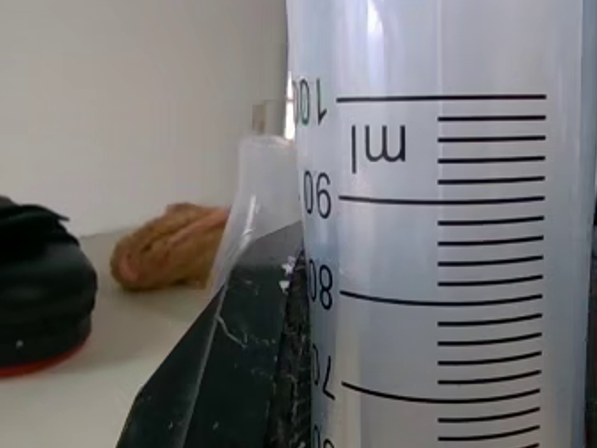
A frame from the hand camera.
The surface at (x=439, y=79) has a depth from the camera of seven centimetres.
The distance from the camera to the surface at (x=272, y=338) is seven centimetres.
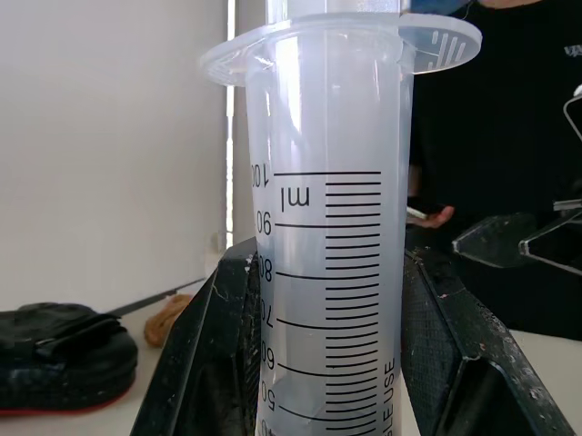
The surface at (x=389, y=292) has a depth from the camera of eight centimetres.
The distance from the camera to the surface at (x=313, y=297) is seven centimetres.
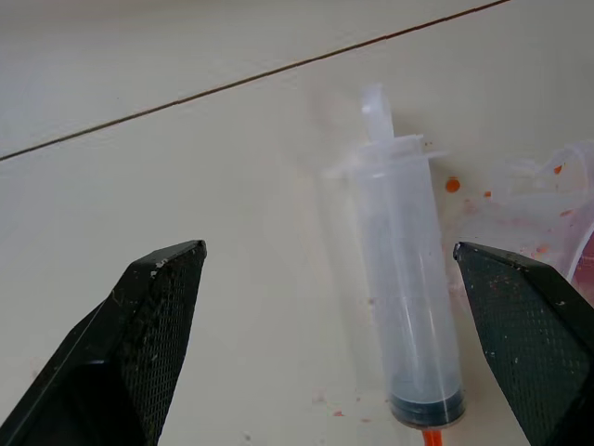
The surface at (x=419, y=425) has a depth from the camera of eighteen centimetres.
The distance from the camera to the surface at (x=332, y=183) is nineteen centimetres.
